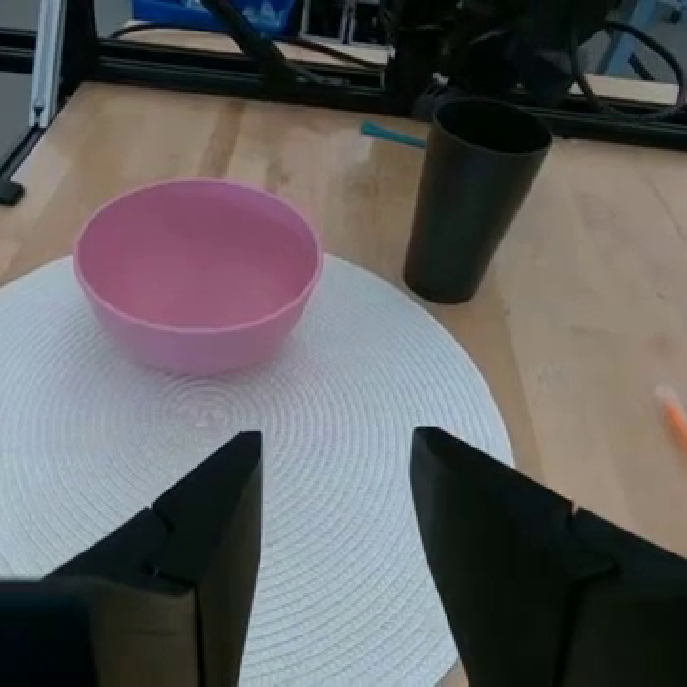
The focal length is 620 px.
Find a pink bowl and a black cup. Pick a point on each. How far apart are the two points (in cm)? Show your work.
Pink bowl: at (199, 258), depth ~ 43.8 cm
Black cup: at (453, 189), depth ~ 40.4 cm
Difference across the image ~ 17.5 cm
Depth difference = 43.8 - 40.4 = 3.4 cm
Distance = sqrt(difference across the image**2 + depth difference**2) = sqrt(17.5**2 + 3.4**2) = 17.8 cm
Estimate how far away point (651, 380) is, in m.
0.42
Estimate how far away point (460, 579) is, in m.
0.08
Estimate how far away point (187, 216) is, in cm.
42.6
